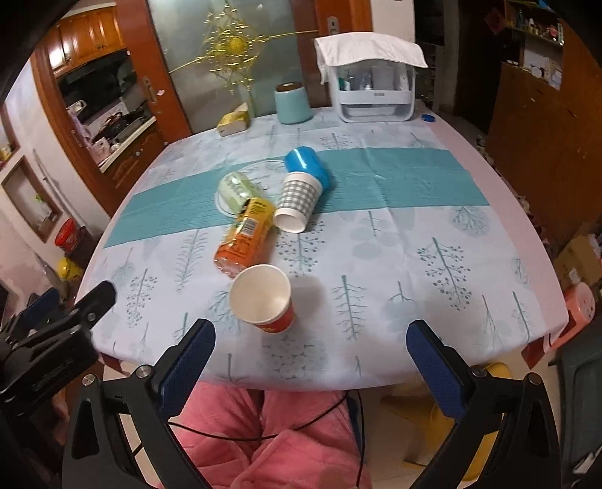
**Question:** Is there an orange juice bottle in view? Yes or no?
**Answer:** yes

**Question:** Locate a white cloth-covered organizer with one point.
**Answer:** (373, 83)

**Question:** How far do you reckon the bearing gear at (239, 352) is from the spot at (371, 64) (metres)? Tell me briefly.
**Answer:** No bearing gear in view, so I can't say.

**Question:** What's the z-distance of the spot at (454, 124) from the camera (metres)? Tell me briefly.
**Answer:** Close to 2.351 metres.

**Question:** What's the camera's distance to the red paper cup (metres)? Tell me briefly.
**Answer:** Estimated at 0.297 metres.

